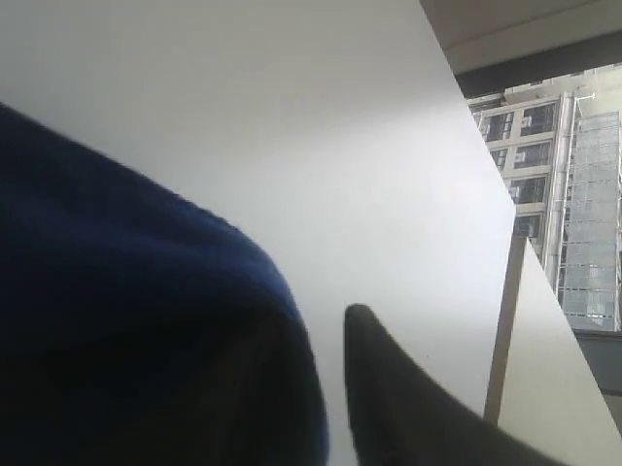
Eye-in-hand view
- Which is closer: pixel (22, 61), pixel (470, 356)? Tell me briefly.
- Pixel (22, 61).
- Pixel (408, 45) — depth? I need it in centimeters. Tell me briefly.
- Looks like 35.5 centimetres.
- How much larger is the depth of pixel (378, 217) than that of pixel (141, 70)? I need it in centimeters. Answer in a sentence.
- The gap is 11.9 centimetres.
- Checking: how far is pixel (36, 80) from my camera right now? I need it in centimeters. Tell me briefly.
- 14.7 centimetres from the camera.
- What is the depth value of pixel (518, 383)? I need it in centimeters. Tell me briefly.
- Roughly 54.7 centimetres from the viewpoint.
